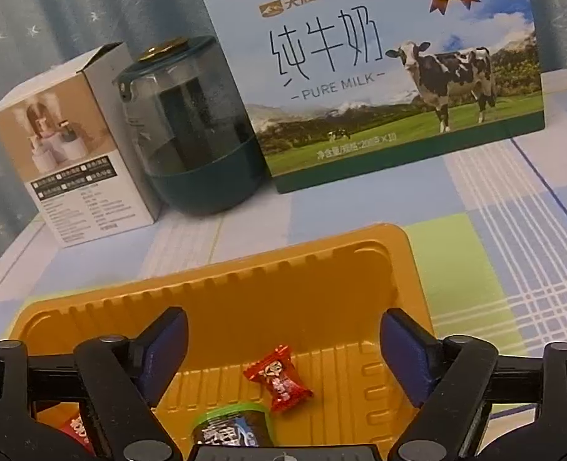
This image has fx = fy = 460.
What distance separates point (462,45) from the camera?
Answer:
The depth is 0.359 m.
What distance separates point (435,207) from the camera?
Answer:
The depth is 0.367 m.
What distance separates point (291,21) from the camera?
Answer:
The depth is 0.363 m.
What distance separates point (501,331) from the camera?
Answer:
The depth is 0.255 m.
